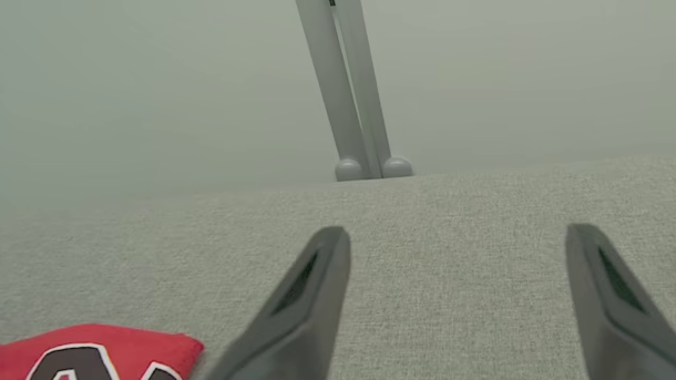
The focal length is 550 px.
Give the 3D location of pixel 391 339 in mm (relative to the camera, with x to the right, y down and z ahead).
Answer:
(27, 75, 274)

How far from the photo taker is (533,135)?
0.678 meters

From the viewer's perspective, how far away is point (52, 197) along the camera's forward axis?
931mm

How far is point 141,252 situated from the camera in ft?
1.355

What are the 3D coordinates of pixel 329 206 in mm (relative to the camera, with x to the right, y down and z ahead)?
(-5, 13, 415)

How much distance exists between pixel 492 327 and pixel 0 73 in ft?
2.672

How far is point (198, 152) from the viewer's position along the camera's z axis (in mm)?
828

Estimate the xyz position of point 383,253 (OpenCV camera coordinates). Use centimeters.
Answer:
(2.9, 3.9, 34.1)

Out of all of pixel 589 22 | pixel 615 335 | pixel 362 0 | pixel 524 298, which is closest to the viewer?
pixel 615 335

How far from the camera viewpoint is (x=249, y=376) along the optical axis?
76 millimetres

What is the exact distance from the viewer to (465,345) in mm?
258

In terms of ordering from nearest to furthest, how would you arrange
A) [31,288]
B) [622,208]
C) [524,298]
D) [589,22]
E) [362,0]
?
[524,298] < [622,208] < [31,288] < [589,22] < [362,0]

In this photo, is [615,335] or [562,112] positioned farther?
[562,112]

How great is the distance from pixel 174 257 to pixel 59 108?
549 millimetres

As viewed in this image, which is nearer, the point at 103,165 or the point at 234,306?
the point at 234,306

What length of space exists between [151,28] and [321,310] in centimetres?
72.9

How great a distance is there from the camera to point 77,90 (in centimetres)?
81.9

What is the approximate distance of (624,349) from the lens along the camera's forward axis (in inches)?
2.89

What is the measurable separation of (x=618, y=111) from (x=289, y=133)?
43.5 centimetres

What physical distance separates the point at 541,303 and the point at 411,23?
1.493 ft

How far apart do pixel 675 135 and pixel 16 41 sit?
0.869 m

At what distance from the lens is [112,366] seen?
268 mm

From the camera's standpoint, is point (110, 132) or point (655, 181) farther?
point (110, 132)
